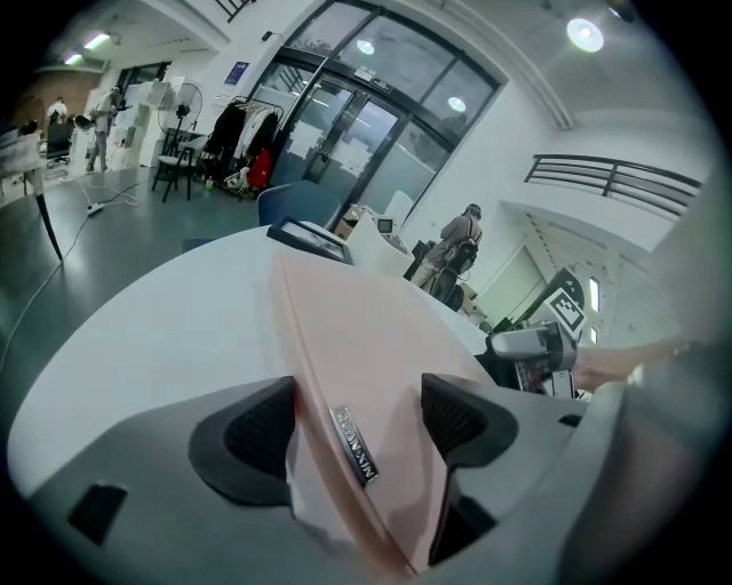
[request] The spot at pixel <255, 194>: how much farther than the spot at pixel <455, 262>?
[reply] 0.63 m
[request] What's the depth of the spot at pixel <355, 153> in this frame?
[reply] 2.33 m
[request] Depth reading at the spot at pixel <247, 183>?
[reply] 2.05 m
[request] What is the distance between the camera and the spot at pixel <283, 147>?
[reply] 2.21 m
